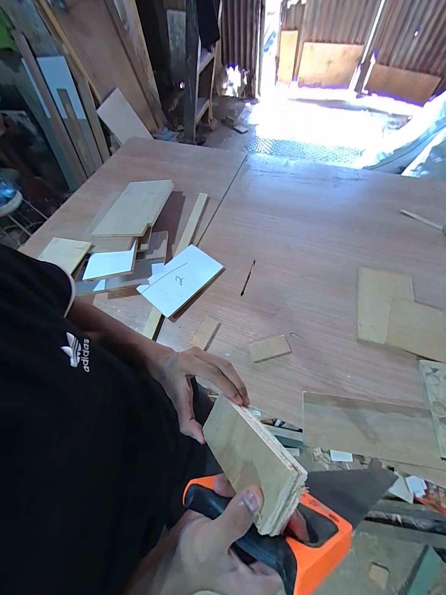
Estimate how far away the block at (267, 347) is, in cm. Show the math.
Edge pixels: (249, 355), (289, 344)
True size ≈ 13.1 cm
Size in pixels = √((289 − 249)² + (355 − 344)²) = 41 px
Focal length ≈ 220 px
Distance = focal length × true size ÷ size in pixels = 220 × 13.1 ÷ 41 = 70.3 cm
